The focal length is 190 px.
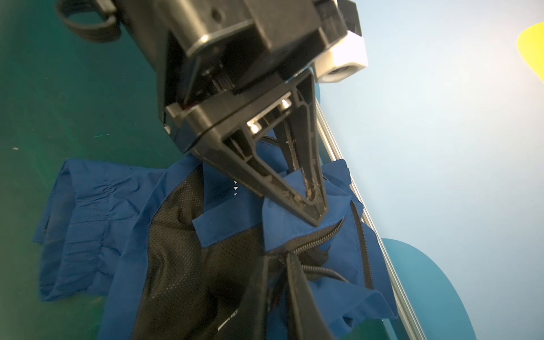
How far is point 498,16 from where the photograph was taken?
0.399 m

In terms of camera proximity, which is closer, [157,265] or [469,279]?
[157,265]

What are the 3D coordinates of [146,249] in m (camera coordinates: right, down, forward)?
(-0.124, 0.086, 0.185)

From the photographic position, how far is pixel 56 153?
204mm

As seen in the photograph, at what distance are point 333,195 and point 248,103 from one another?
0.264ft

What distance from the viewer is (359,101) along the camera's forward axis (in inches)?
22.72

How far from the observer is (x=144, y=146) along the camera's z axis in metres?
0.272

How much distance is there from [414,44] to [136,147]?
652 mm

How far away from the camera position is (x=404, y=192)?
1.679 ft

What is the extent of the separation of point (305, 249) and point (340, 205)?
0.112 ft

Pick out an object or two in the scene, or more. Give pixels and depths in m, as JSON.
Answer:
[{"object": "gathered sleeve cuff", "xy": [77, 206], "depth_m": 0.178}, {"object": "open zipper", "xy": [323, 235], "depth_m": 0.120}]

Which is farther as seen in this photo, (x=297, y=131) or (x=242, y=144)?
(x=297, y=131)

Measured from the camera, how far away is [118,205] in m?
0.196

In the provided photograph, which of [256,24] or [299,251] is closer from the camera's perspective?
[256,24]

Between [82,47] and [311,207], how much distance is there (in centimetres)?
37.0

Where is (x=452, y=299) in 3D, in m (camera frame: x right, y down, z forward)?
(0.425, 0.323, 0.455)

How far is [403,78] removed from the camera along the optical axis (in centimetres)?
50.7

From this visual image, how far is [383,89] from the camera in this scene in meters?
0.537
